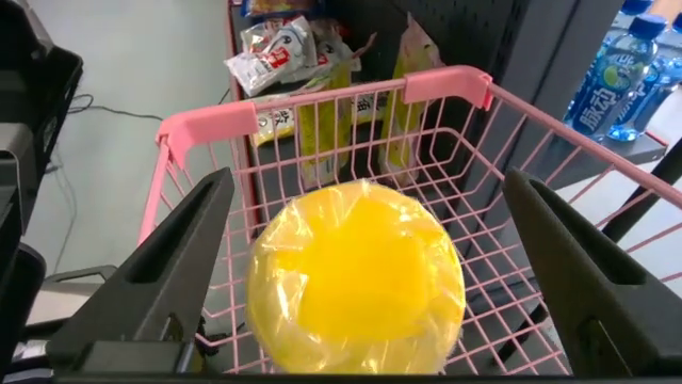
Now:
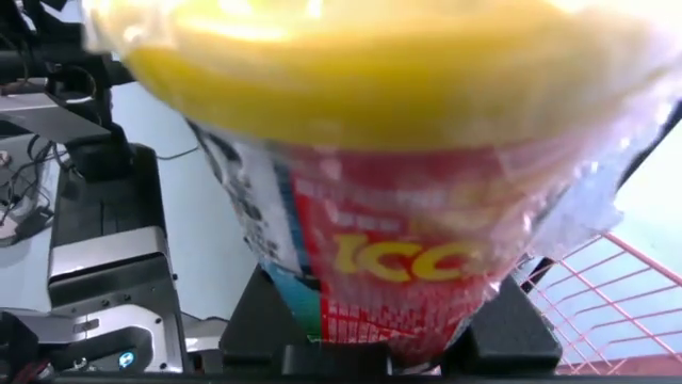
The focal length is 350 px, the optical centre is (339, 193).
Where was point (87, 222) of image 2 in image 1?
out of view
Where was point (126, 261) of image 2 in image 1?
out of view
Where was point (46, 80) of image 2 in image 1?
out of view
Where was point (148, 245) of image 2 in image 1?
out of view
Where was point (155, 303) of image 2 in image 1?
out of view
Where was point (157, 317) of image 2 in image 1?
out of view
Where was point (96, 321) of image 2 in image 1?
out of view
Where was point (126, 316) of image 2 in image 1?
out of view
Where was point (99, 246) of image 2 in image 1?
out of view
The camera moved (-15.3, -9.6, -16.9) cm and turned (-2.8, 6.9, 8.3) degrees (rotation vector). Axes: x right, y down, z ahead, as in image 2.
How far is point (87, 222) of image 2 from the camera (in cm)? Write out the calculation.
Same point in image 1: out of view, so can't triangulate
Estimated depth ≈ 49.3 cm
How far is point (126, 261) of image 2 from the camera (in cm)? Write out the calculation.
Same point in image 1: out of view, so can't triangulate
Estimated depth ≈ 46.6 cm
